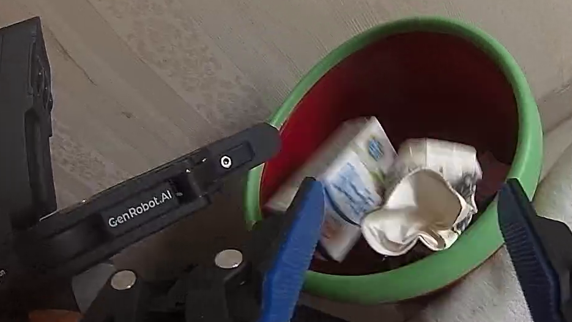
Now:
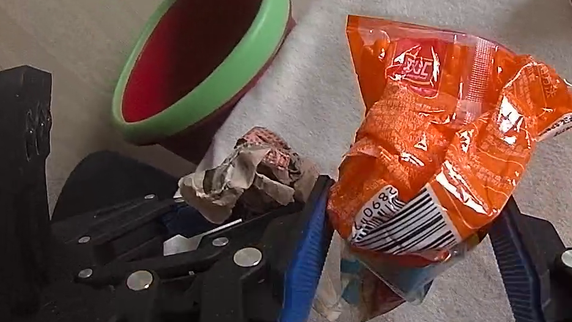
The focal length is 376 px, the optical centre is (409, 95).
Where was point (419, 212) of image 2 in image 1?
out of view
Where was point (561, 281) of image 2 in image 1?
on the gripper
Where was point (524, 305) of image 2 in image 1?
on the gripper
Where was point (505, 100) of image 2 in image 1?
out of view
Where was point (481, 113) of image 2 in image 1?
out of view
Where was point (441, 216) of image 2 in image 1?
out of view
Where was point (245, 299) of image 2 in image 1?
on the gripper
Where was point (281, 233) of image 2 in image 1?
on the gripper
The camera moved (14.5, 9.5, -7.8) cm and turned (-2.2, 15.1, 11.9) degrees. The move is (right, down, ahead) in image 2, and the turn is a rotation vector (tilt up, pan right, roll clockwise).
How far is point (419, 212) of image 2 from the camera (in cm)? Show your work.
Match in image 1: out of view, so can't triangulate
Estimated depth ≈ 9.2 cm
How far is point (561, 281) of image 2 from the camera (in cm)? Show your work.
Match in image 1: it moves with the camera, so can't triangulate
Estimated depth ≈ 7.0 cm
